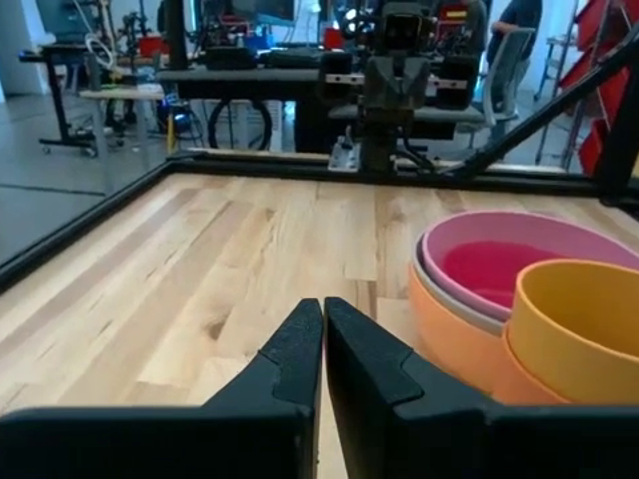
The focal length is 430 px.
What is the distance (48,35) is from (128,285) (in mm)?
5561

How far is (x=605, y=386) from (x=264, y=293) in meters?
0.302

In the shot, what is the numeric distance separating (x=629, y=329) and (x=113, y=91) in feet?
9.538

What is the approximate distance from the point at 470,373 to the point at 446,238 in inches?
4.43

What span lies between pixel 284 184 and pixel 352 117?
0.400 meters

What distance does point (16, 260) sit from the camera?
0.420 metres

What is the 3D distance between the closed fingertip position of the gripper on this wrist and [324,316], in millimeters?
17

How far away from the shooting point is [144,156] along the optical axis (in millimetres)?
3522

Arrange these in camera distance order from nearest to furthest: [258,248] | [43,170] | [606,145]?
1. [258,248]
2. [606,145]
3. [43,170]

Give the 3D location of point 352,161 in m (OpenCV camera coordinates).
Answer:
(0.056, -0.138, 0.775)

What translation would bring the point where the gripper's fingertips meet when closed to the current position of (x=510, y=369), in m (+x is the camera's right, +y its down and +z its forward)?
(0.085, 0.038, 0.091)

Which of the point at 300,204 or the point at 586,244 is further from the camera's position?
the point at 300,204

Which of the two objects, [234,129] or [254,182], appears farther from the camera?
[234,129]

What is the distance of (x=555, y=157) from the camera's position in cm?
304.7

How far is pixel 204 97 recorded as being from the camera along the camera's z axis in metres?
1.066

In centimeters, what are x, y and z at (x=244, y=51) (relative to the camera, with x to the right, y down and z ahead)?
(-19.1, -47.2, 107.0)

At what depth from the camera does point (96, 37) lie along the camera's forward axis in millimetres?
3589

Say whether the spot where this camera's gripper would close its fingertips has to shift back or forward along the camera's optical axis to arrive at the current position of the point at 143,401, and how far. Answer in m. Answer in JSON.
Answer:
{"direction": "forward", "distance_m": 0.181}

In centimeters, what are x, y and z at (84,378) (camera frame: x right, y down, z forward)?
(-17.5, 10.4, 30.5)

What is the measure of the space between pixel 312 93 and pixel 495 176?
472 mm

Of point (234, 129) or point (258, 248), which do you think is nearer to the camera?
point (258, 248)

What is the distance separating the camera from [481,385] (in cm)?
29.1

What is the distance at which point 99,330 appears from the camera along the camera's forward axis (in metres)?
0.357

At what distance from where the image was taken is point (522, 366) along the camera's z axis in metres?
0.195

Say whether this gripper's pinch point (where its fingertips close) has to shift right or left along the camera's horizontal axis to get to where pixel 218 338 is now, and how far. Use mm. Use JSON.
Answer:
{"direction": "left", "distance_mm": 86}

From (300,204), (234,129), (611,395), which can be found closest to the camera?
(611,395)

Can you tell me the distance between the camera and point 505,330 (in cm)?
21.3
